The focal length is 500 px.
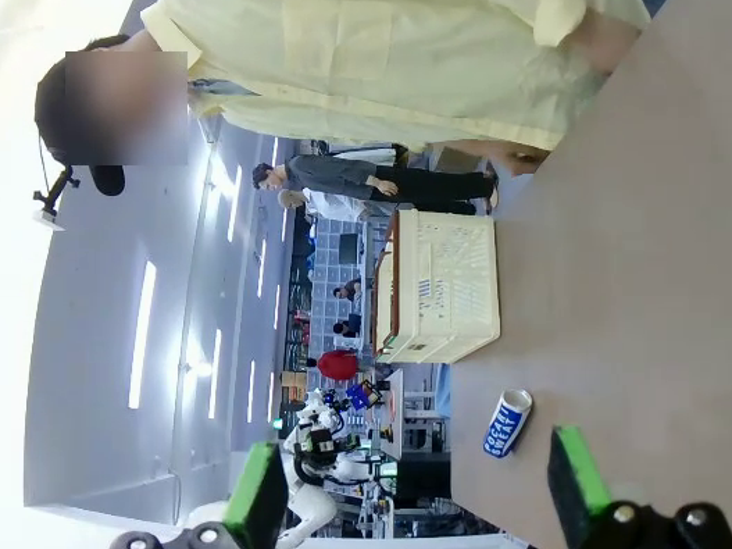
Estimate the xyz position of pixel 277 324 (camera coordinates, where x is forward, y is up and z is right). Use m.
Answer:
(5.686, -0.571, -1.020)

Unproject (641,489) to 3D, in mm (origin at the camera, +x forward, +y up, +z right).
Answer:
(433, -223, 284)

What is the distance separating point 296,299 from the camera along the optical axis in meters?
5.644

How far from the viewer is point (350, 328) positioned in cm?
563.5

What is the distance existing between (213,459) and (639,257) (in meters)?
5.443

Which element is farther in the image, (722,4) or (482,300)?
(482,300)

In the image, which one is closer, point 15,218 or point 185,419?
point 15,218

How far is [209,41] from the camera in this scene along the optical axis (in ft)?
2.023

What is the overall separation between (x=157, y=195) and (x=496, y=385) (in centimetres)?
359.1

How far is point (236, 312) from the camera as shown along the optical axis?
546.5cm

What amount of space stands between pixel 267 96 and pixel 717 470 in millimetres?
690

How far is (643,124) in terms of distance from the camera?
46.9cm

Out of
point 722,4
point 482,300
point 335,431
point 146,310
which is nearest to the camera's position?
point 722,4

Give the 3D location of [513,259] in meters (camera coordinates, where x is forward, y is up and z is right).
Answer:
(0.875, 0.028, 0.264)

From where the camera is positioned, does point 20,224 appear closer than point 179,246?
Yes

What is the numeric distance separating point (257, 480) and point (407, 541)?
7.044ft

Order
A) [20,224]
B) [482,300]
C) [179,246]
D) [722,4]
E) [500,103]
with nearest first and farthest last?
[722,4], [500,103], [482,300], [20,224], [179,246]

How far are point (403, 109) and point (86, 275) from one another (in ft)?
8.691

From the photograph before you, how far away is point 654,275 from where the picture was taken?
0.453 m

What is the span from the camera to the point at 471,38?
60.7 centimetres

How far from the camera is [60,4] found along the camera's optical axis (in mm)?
2551

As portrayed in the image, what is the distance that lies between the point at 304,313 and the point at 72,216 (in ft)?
10.948

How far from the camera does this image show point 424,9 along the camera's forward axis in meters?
0.584
